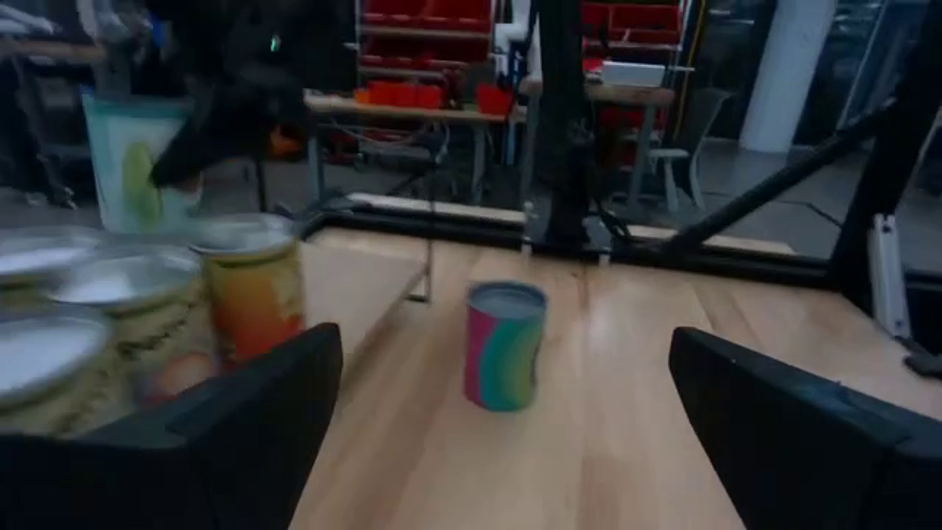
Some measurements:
The silver-topped can located at (x=64, y=382) is positioned to the gripper's left.
Projected onto the approach axis, the distance from the fingertips to the silver-topped can located at (x=64, y=382) comes to 2.1 in.
According to the wrist camera, the silver-topped can located at (x=64, y=382) sits relative to the claw's center line at 1.7 in down.
